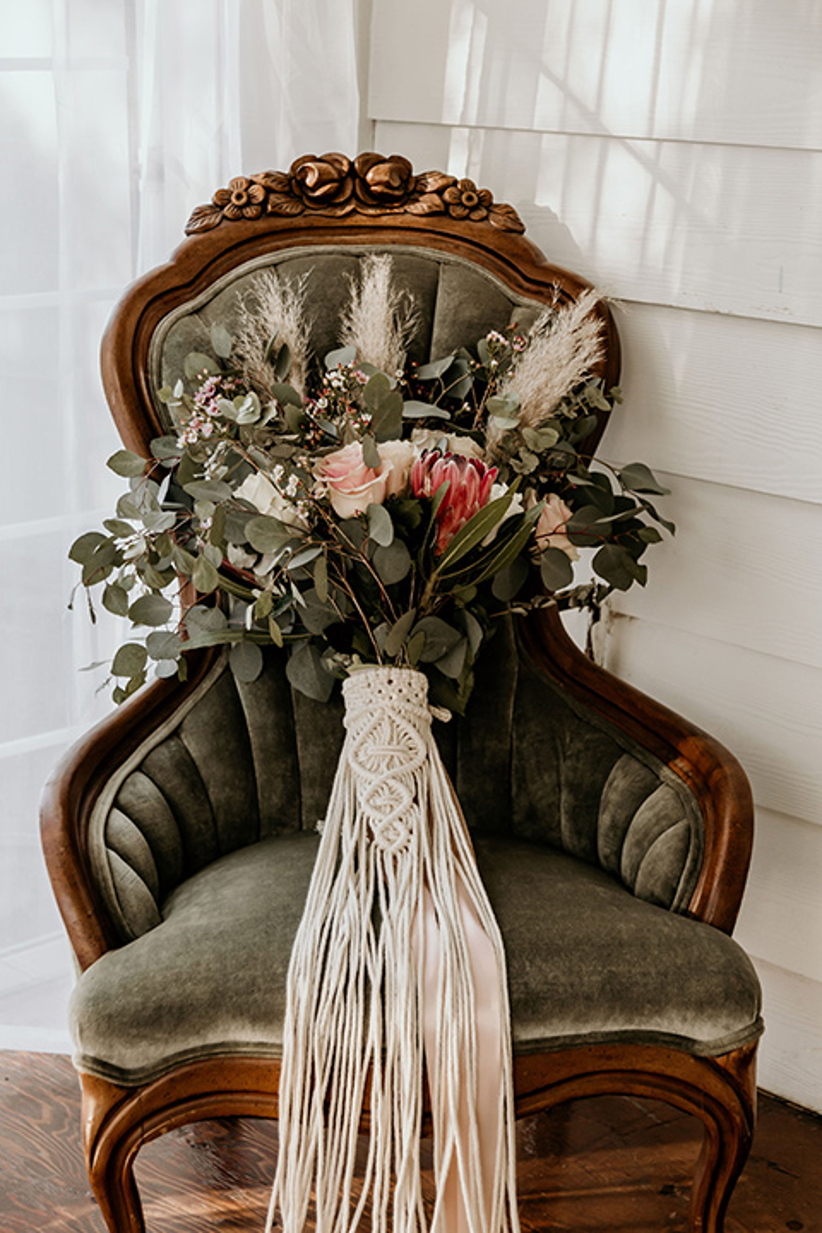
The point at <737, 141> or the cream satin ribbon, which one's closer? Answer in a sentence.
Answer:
For the cream satin ribbon versus the point at <737, 141>, closer to the camera is the cream satin ribbon.
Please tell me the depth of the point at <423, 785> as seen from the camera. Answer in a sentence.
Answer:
Seen from the camera, the point at <423, 785> lies at a depth of 1.79 m.
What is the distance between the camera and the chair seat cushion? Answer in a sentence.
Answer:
In camera coordinates, the chair seat cushion has a depth of 1.74 m.
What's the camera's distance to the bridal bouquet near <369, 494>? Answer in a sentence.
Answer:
Measured from the camera, the bridal bouquet near <369, 494> is 1.70 m away.
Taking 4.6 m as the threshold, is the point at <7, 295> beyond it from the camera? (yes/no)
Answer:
No.
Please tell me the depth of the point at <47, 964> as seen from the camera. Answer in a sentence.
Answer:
Measured from the camera, the point at <47, 964> is 2.22 m away.
